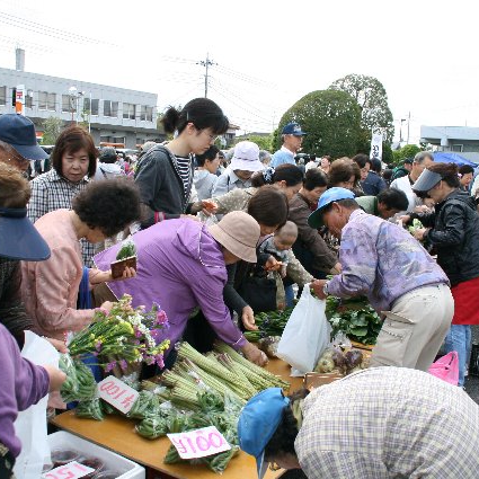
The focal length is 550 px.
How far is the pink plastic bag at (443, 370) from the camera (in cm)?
356.8
